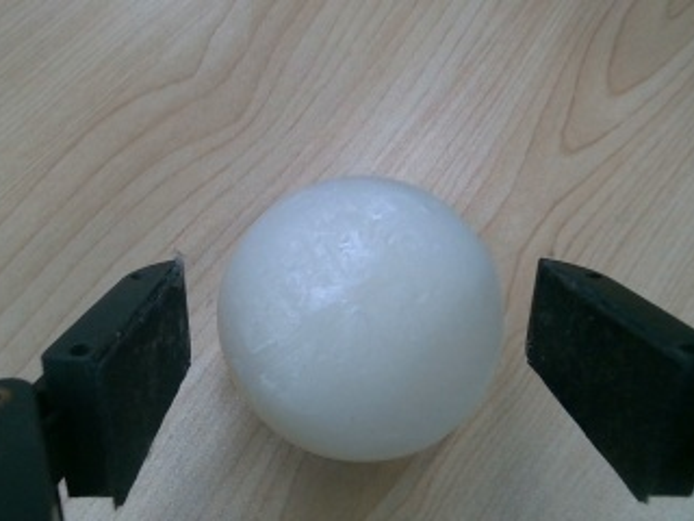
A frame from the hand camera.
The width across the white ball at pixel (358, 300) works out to 6.2 centimetres.
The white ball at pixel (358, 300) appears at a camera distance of 10.1 centimetres.
